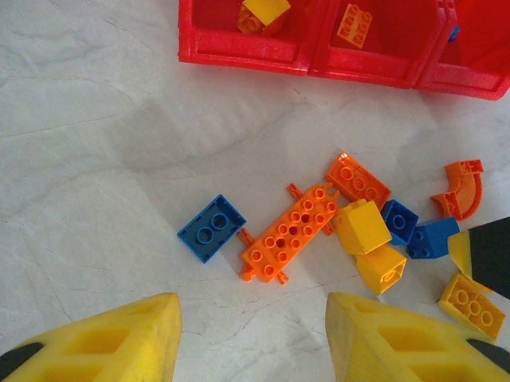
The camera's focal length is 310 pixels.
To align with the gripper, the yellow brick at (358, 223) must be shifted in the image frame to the left.
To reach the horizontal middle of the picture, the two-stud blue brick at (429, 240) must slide left.
